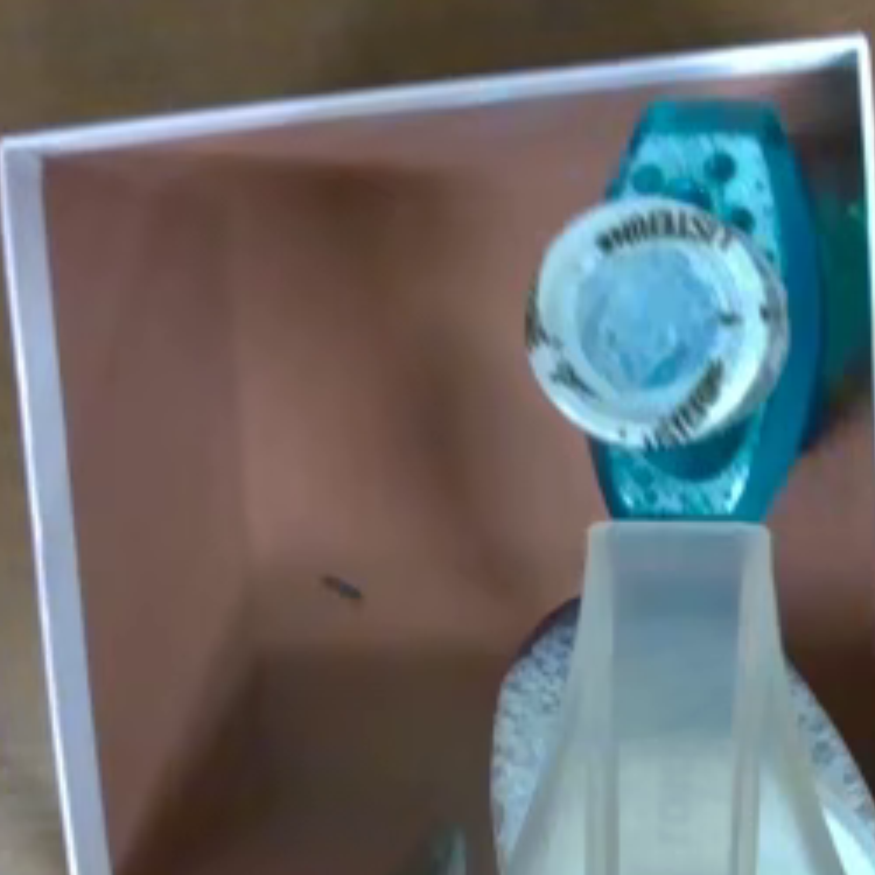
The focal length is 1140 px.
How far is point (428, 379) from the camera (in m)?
0.335
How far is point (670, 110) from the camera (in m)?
0.183
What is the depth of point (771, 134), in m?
0.182
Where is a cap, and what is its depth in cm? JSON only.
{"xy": [656, 313], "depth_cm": 14.1}
